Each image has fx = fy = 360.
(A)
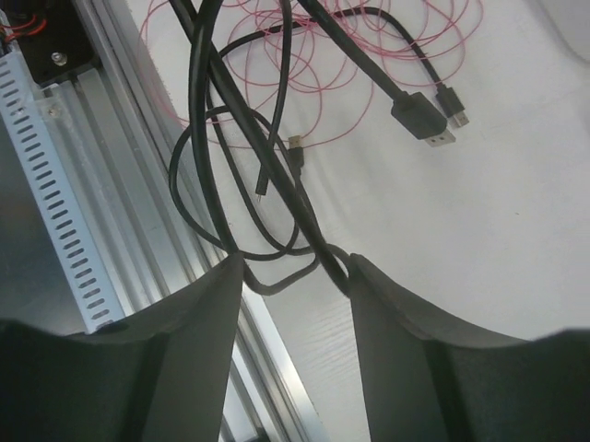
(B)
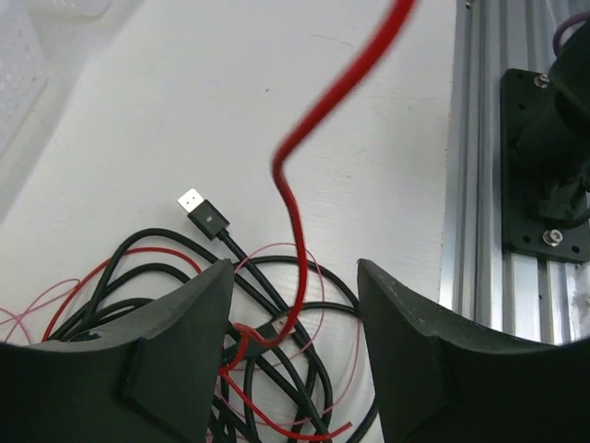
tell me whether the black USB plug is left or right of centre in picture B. left
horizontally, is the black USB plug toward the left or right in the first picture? right
